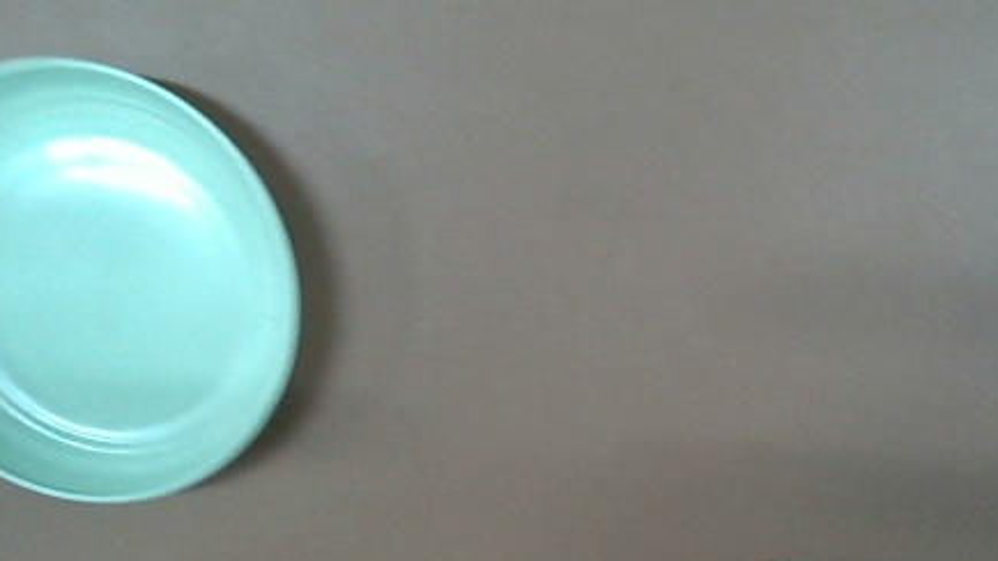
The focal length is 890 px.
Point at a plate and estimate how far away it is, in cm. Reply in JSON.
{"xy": [77, 281], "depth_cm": 41.9}
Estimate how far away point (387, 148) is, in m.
0.408
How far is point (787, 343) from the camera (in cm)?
42.1
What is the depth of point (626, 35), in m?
0.395
